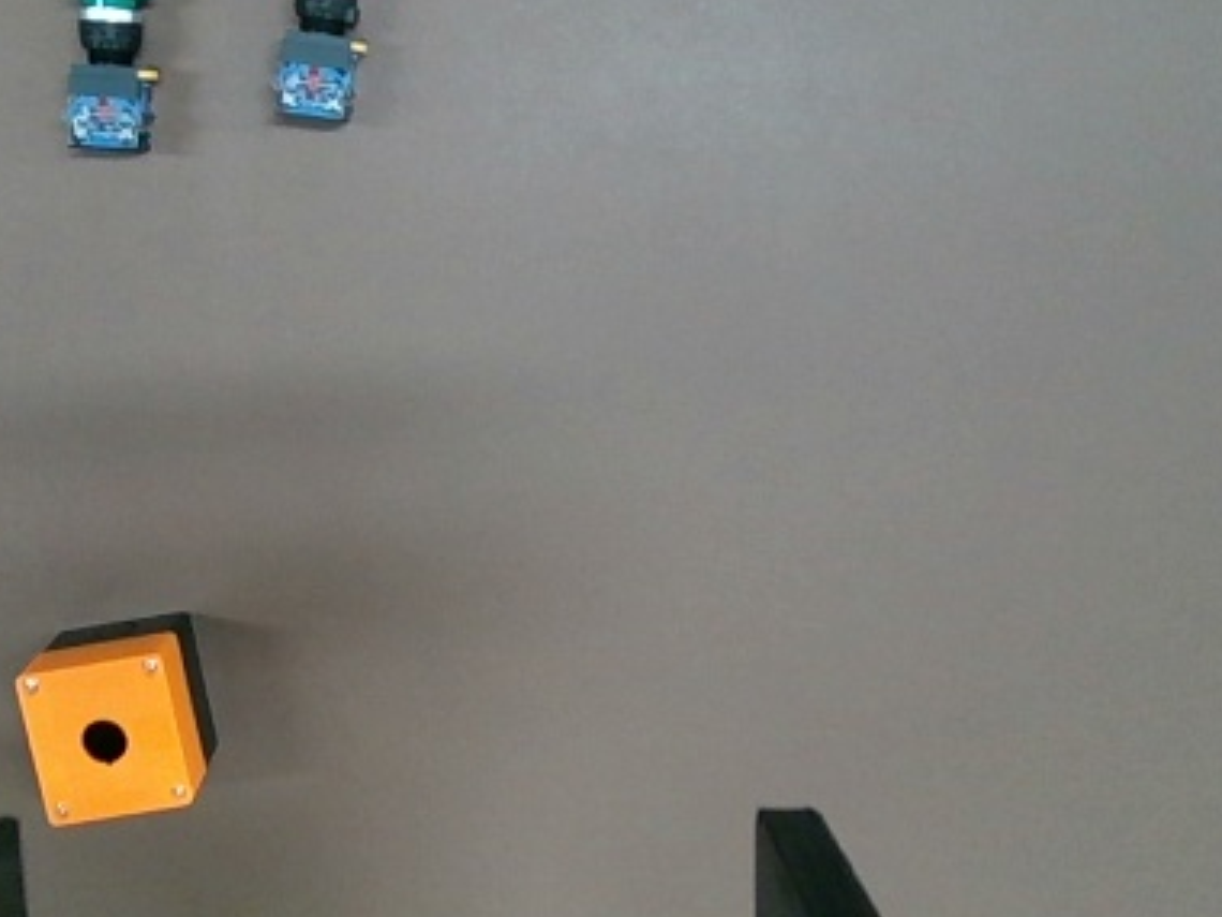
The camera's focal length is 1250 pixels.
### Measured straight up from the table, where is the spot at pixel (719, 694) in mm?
Its height is 0 mm.

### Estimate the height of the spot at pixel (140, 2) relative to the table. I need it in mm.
Its height is 16 mm.

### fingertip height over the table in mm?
The tips are 473 mm up.

